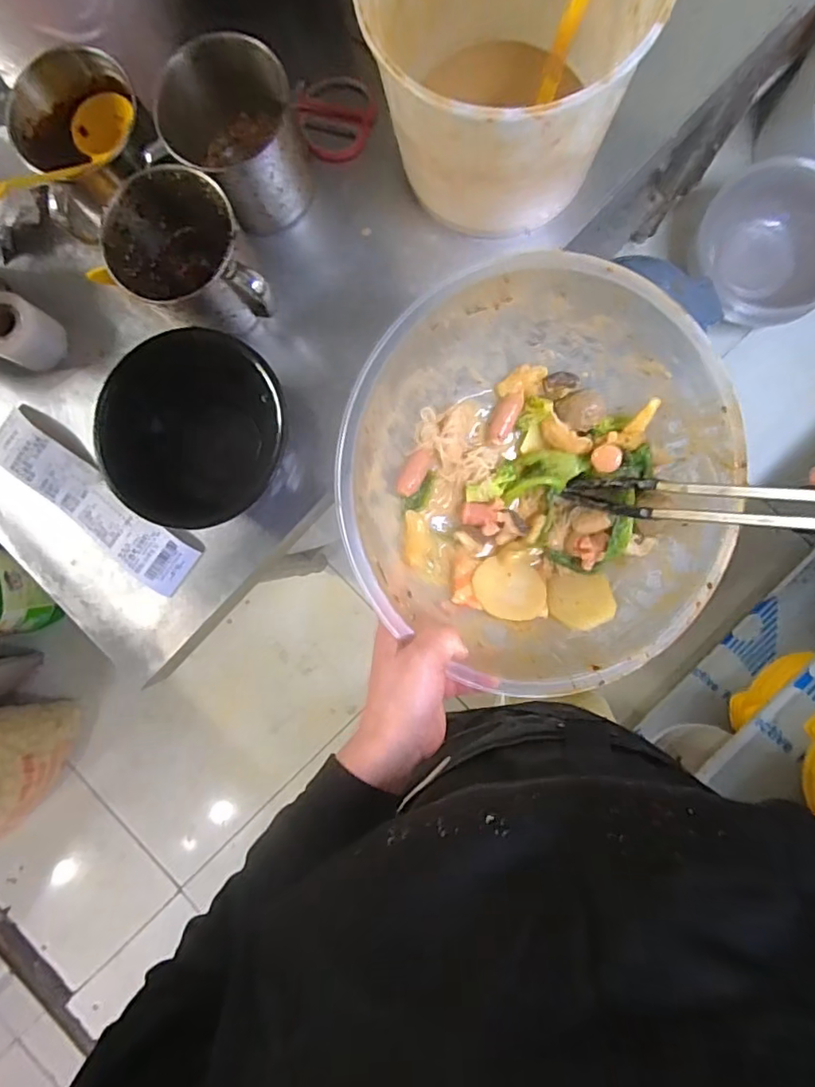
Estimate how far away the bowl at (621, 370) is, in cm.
41.8
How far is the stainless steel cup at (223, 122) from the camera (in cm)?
50.6
